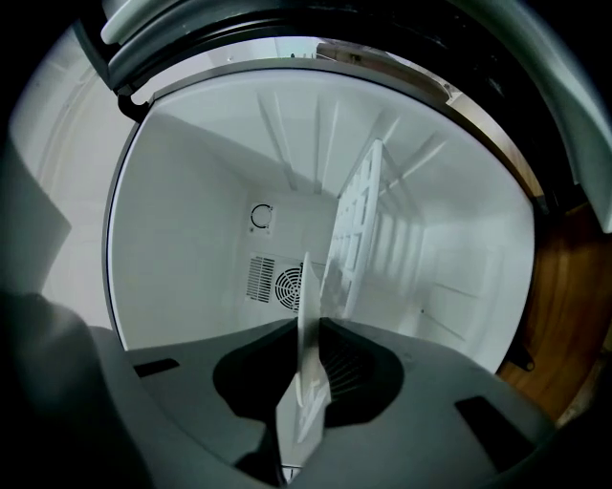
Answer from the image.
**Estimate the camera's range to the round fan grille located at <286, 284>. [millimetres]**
Somewhere near 279mm.

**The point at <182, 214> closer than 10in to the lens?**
yes

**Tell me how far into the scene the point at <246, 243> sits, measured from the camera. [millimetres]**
Roughly 282mm from the viewpoint.

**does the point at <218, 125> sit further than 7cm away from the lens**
yes

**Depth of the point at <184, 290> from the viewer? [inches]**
Approximately 6.3in.

